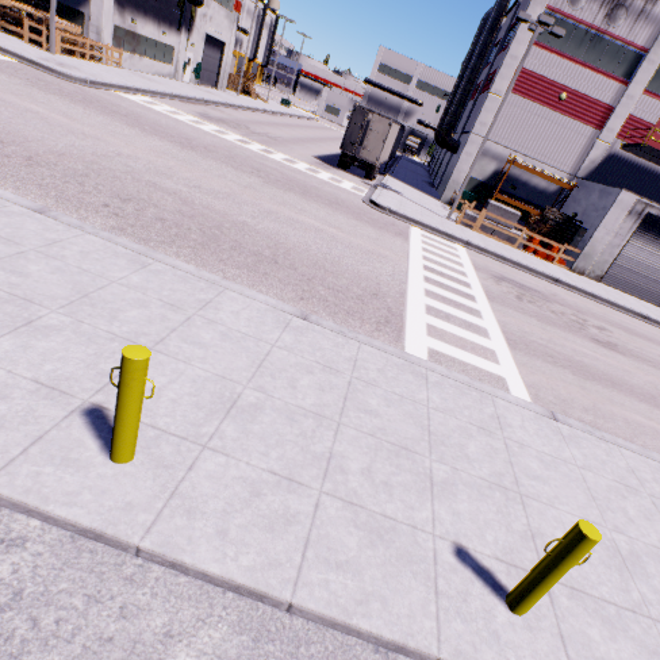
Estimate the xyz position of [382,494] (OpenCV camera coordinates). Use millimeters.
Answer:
(589, 1858, 4711)

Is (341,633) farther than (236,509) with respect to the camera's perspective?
No

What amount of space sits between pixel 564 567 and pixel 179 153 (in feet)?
59.2

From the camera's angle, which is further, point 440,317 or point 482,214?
point 482,214

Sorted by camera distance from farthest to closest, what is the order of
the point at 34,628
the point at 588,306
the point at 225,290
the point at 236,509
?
the point at 588,306 → the point at 225,290 → the point at 236,509 → the point at 34,628

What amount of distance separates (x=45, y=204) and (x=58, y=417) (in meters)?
6.59

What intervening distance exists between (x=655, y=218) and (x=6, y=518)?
30.7 meters

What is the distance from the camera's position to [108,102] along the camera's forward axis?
21.4 metres

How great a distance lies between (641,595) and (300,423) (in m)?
4.42

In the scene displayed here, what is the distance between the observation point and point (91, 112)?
18.0m

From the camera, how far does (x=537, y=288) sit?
19245mm

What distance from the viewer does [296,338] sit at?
7.18 m

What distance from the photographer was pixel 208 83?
5011 cm

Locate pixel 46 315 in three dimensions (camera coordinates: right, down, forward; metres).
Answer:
(-3.51, -0.15, 5.53)

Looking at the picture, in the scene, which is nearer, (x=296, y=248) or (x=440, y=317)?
(x=440, y=317)

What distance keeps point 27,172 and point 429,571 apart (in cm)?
1151

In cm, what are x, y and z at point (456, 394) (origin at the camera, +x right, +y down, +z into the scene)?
(220, 114, 738)

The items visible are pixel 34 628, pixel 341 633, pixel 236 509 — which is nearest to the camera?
pixel 34 628

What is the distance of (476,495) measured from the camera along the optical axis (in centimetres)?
522

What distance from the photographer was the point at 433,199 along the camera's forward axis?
3291 cm

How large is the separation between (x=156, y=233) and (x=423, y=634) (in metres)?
9.05

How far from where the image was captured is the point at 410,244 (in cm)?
1791

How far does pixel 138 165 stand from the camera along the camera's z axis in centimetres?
1388
